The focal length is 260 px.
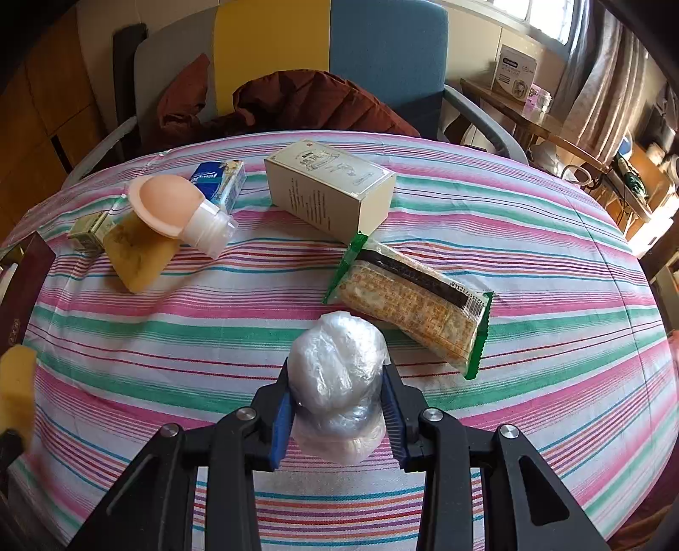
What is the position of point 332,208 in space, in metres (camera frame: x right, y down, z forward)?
(-0.004, -0.064, 0.184)

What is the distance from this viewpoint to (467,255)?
204mm

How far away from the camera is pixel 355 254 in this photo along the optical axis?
174 mm

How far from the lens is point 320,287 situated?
0.181 metres

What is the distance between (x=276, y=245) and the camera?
0.200 metres

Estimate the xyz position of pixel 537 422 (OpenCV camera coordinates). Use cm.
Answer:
(14.0, 8.9, 12.6)

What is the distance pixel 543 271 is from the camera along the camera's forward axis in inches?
7.91

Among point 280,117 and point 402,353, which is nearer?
point 402,353

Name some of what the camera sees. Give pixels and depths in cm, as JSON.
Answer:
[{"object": "beige box", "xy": [331, 191], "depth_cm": 17.0}, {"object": "cracker packet", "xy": [412, 303], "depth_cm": 14.9}]

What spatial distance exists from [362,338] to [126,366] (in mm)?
168

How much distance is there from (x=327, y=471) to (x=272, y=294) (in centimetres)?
11.9

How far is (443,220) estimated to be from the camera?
8.86 inches

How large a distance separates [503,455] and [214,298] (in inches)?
7.32

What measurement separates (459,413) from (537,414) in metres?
0.068

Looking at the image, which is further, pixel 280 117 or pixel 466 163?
pixel 280 117

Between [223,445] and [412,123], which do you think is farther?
[412,123]

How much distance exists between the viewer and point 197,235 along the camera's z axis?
0.162 m

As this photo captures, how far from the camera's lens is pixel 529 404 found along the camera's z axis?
13.4cm
